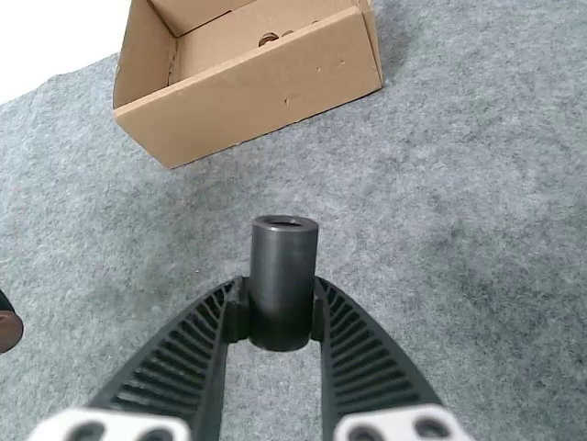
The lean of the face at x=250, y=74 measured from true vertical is 1 degree.
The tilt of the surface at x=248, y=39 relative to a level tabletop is 1 degree.
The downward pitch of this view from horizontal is 54 degrees.
